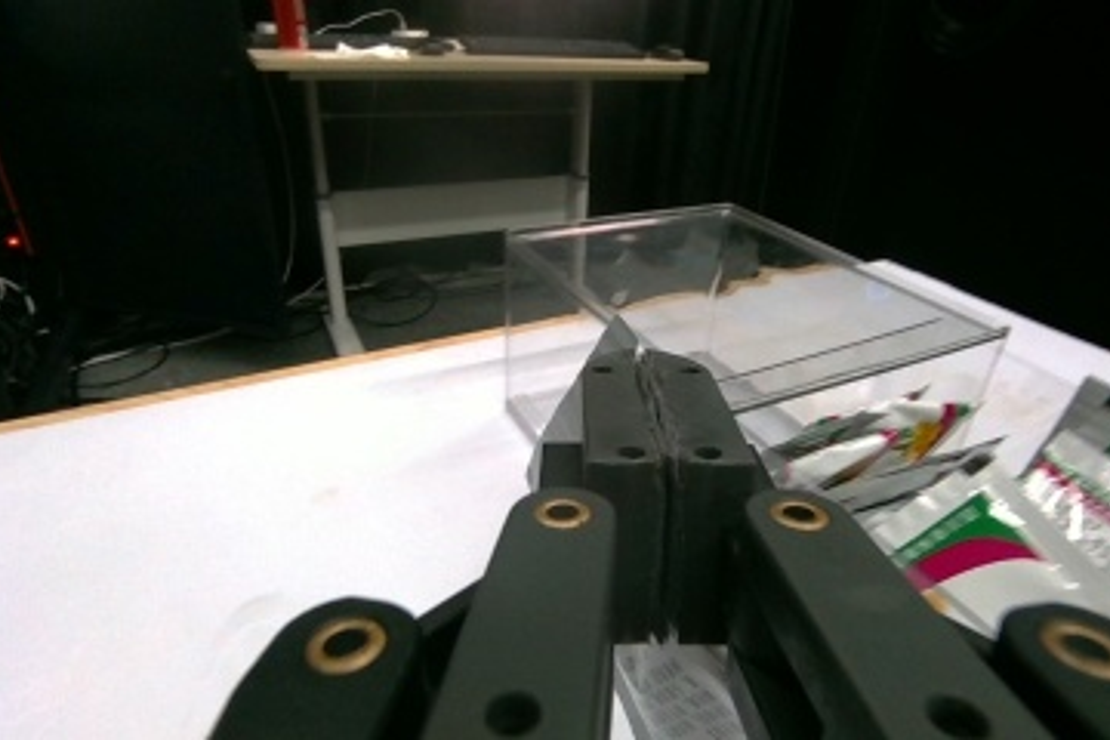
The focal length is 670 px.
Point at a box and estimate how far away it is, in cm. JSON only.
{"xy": [735, 294], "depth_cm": 43.1}
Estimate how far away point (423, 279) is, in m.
2.154
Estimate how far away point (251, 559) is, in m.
0.298
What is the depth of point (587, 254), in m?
0.377
